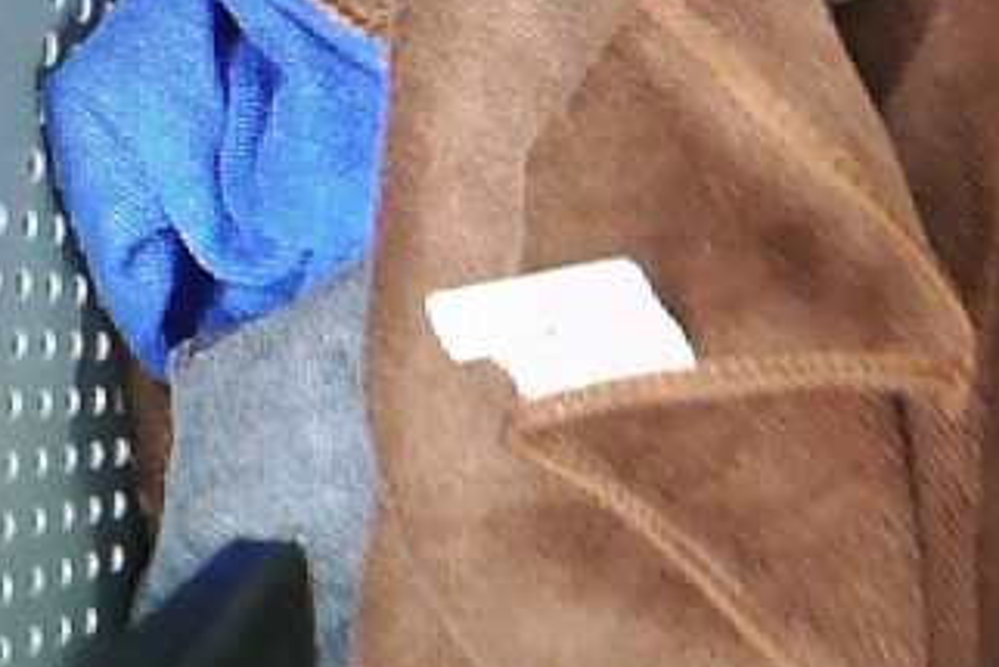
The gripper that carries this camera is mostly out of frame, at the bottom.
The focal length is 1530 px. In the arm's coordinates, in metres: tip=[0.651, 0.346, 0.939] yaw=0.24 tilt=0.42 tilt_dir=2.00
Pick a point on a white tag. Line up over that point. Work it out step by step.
White tag: at (587, 324)
Where the gripper would land: (696, 491)
Offset right in the picture ≈ -0.015 m
Offset up in the picture ≈ 0.024 m
Picture right, in the arm's axes = (cos(yaw), sin(yaw)) = (cos(0.24), sin(0.24)) = (0.971, 0.238)
Picture up, in the arm's axes = (-sin(yaw), cos(yaw)) = (-0.238, 0.971)
Move = offset right × picture right + offset up × picture up = -0.015 × (0.971, 0.238) + 0.024 × (-0.238, 0.971) = (-0.020, 0.020) m
Goal = tip + move = (0.651, 0.346) + (-0.020, 0.020) = (0.631, 0.366) m
Distance to move = √((-0.020)² + 0.020²) = 0.028 m
Lined up to begin with (within 0.02 m)? 0.028 ≥ 0.02, so no
